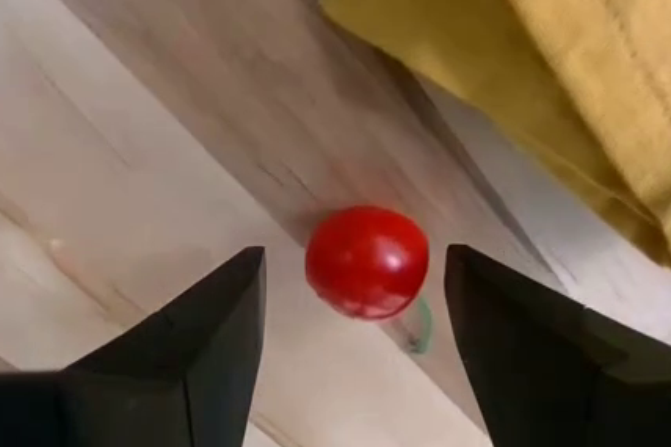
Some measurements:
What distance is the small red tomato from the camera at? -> 10.1 cm, roughly.
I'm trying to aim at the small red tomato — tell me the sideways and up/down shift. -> 0.0 cm right and 0.7 cm up to line up with the small red tomato.
